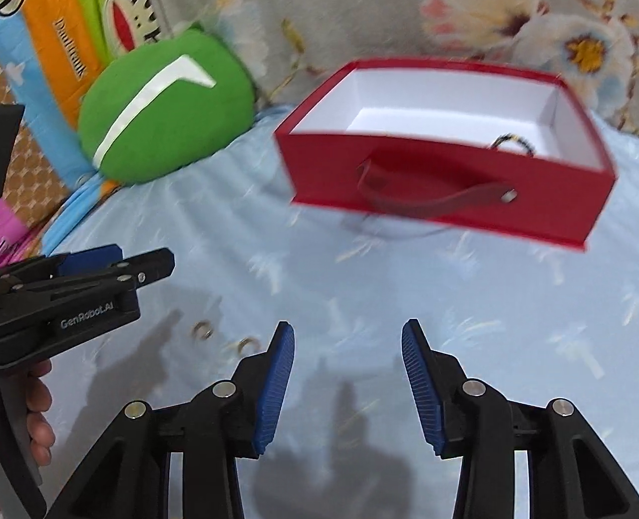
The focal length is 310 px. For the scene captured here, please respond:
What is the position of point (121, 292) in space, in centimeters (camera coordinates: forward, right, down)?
(11.7, -8.8, 1.5)

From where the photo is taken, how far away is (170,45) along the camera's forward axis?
0.450 m

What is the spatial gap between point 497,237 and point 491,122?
0.234 m

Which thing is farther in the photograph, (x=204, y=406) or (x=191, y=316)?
(x=191, y=316)

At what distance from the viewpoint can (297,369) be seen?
0.204 metres

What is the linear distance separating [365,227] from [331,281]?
2.93 inches

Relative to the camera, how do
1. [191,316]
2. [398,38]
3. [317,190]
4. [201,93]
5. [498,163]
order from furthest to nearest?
[201,93], [398,38], [317,190], [191,316], [498,163]

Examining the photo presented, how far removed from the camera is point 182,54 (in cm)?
45.2

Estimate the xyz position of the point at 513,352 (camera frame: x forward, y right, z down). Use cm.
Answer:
(17.8, 13.4, 6.6)

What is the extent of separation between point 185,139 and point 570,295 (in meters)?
0.587

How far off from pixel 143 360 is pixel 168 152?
39.1 centimetres

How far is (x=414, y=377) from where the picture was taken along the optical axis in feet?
0.317

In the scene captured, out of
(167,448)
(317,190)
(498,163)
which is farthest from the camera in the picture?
(317,190)

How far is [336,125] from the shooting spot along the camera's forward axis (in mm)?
408

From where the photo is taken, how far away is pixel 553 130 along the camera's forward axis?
0.332 meters

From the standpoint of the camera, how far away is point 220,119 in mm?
503

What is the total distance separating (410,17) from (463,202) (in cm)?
33.4

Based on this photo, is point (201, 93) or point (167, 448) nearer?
point (167, 448)

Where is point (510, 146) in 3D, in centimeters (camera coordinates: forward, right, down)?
(33.2, 25.0, -15.0)

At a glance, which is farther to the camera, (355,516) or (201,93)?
(201,93)

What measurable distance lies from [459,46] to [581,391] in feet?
1.544

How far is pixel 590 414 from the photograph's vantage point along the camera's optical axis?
12.5 cm

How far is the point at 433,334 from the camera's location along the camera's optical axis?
204 mm
